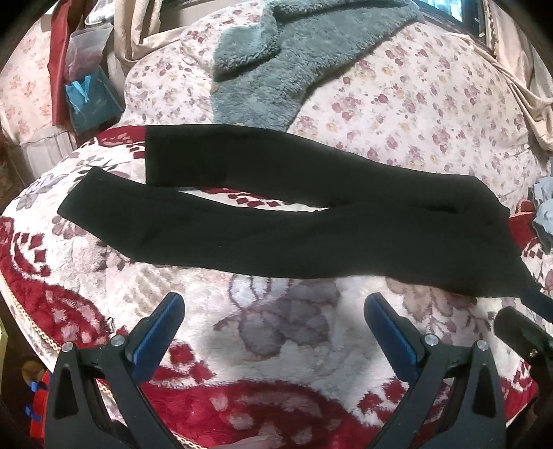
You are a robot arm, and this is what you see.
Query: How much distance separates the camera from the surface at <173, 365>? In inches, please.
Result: Estimated at 6.2 in.
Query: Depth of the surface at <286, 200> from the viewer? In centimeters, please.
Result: The camera is 39.3 cm from the surface at <286, 200>.
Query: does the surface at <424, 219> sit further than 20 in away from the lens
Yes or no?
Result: No.
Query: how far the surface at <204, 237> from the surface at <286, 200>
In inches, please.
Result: They're about 7.1 in apart.
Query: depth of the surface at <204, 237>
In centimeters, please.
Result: The depth is 27.1 cm.
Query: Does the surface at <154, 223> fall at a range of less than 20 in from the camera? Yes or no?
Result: Yes.
